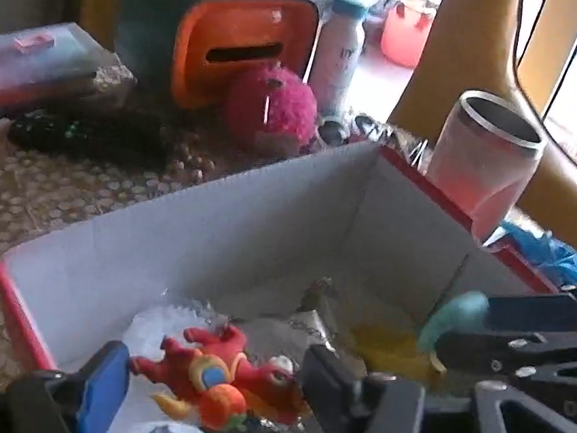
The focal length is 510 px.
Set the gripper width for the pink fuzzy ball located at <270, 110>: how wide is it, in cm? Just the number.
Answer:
9.6
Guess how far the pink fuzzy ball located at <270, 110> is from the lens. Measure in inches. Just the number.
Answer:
19.3
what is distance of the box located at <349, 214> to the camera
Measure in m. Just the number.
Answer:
0.408
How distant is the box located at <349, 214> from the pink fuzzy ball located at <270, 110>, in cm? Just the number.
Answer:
14.6
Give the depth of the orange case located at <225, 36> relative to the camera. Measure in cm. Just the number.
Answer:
50.1
